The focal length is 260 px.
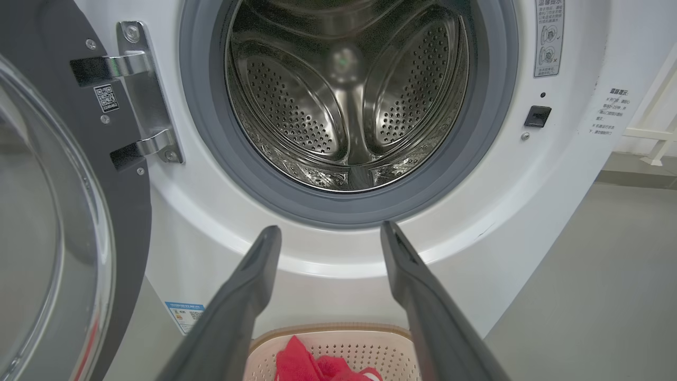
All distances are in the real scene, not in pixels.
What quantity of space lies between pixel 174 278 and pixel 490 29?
0.468 metres

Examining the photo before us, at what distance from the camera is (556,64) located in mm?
224

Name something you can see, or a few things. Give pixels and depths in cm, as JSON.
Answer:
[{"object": "washing machine door", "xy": [53, 237], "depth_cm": 16.3}]

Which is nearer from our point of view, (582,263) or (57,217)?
(57,217)

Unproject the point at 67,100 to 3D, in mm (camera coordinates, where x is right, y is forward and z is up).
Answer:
(-183, 164, 57)

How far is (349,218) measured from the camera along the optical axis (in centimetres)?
32.0

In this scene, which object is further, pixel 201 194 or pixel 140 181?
pixel 201 194

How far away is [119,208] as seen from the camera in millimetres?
214

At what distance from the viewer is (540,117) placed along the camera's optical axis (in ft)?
0.820

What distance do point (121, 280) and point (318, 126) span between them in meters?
0.430

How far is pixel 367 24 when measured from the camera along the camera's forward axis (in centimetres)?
42.3

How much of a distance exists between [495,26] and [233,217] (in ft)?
1.079

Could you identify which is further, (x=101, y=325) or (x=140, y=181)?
(x=140, y=181)

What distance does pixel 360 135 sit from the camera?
54.4 centimetres

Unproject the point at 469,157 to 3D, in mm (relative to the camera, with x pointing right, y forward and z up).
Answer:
(143, 274, 29)

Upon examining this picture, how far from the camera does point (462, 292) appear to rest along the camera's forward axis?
0.376 meters

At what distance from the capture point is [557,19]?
20.5 cm

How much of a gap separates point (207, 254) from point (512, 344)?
565mm
